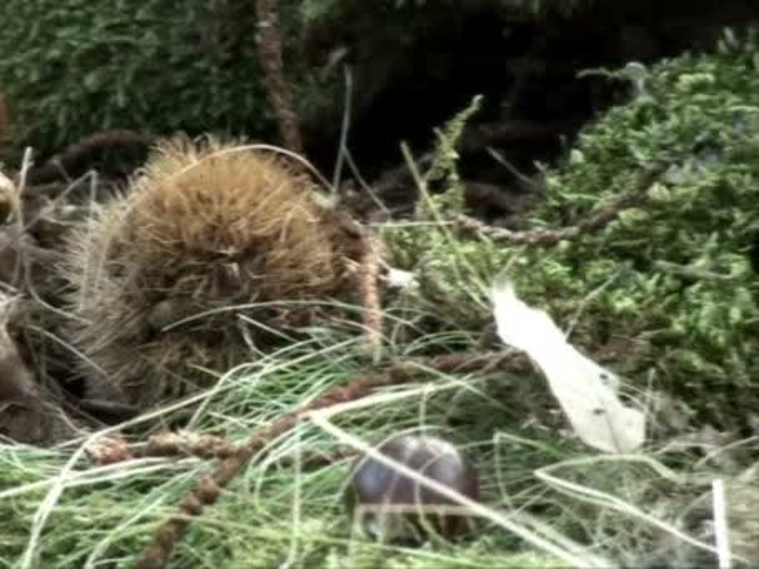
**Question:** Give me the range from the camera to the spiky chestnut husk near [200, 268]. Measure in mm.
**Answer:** 521

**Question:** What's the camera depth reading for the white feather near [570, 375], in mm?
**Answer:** 464

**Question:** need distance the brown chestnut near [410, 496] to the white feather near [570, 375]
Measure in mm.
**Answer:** 51

